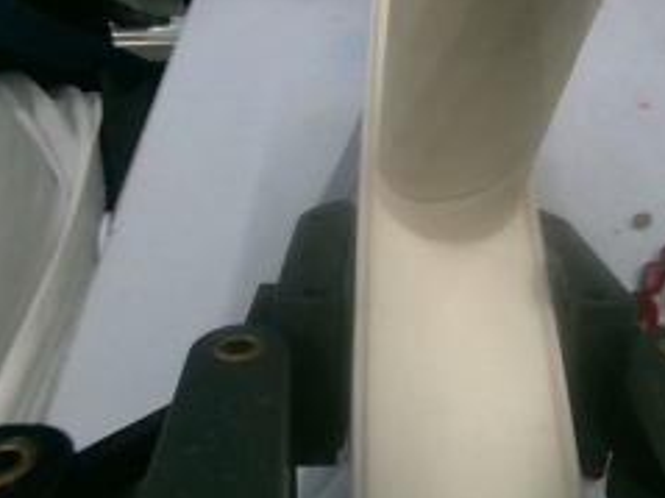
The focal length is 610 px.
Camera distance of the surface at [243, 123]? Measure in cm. Its depth is about 22.3 cm.
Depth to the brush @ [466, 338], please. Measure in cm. Somewhere near 8.1 cm.
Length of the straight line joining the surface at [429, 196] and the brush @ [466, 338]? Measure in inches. Approximately 0.9 in.
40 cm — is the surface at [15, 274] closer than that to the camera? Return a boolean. true
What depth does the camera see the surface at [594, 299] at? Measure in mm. About 78 mm from the camera.
